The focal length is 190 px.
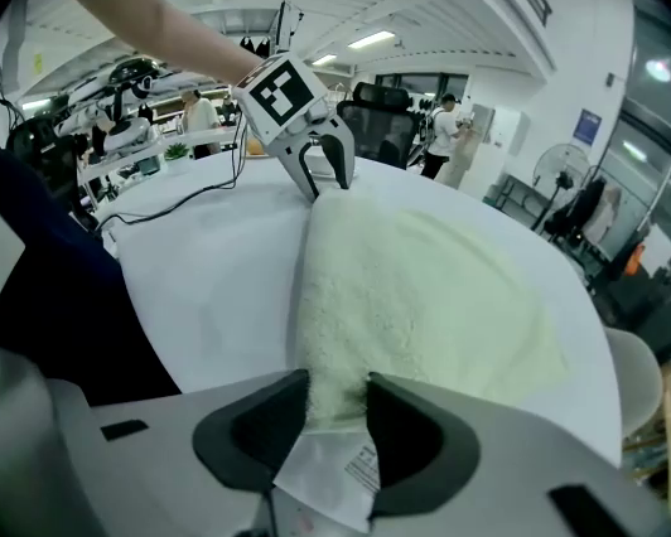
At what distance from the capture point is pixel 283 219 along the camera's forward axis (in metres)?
0.260

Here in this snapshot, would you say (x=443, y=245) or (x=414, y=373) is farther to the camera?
(x=443, y=245)

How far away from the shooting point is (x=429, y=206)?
0.353 metres

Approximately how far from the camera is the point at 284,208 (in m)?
0.284

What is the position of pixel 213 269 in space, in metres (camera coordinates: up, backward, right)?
(0.001, -0.183, -0.129)

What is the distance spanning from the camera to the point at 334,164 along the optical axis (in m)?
0.268

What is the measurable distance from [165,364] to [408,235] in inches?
10.26

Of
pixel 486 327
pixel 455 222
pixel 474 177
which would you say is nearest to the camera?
pixel 486 327

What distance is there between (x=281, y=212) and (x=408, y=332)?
23.6 centimetres

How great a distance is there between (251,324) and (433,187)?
0.529 m

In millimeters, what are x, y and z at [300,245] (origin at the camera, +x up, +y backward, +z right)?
(28, -222, -41)

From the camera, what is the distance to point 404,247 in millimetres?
188

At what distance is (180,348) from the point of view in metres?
0.119

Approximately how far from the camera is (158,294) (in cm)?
15.1

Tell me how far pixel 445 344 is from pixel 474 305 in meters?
0.055

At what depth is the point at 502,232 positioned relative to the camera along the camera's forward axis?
331mm

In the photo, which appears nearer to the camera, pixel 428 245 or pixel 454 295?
pixel 454 295

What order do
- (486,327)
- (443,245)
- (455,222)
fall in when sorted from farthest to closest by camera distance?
(455,222) → (443,245) → (486,327)

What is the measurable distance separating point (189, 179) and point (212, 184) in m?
0.103

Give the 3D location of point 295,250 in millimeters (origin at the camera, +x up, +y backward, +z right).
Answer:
(21, -215, -45)

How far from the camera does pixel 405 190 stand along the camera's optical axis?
0.398m

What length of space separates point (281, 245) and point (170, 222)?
20.2cm
